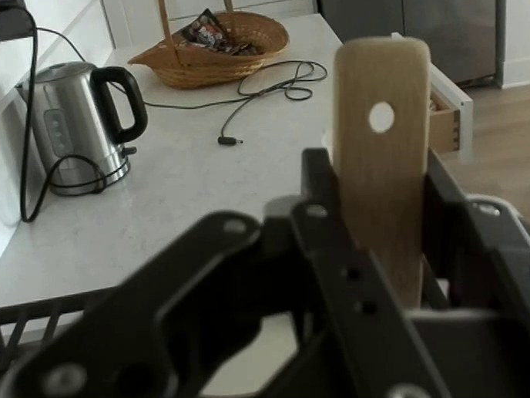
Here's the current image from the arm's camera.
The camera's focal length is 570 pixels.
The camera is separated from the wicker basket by 121.3 cm.
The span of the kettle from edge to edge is 17.2 cm.
